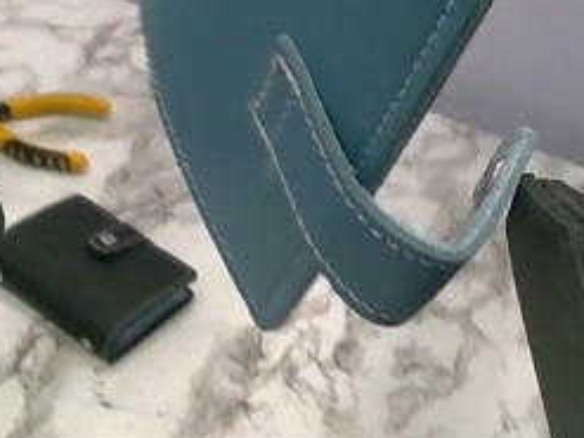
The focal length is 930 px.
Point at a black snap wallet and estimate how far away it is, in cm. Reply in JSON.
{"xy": [74, 261], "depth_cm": 53.2}
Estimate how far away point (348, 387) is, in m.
0.51
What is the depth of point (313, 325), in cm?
55.1
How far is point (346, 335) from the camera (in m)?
0.55
